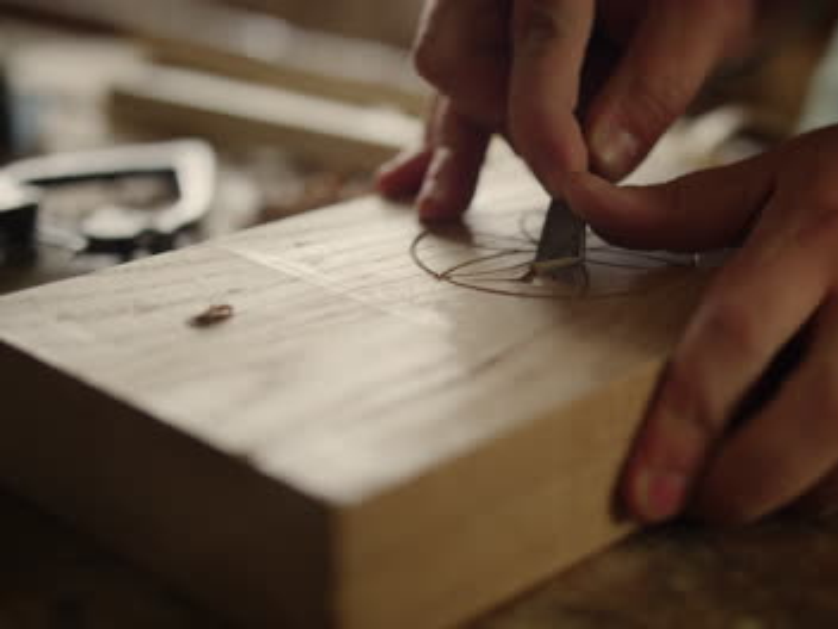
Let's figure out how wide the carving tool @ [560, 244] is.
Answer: About 1.4 centimetres across.
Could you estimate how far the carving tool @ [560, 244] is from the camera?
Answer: I'd estimate 55.3 centimetres.
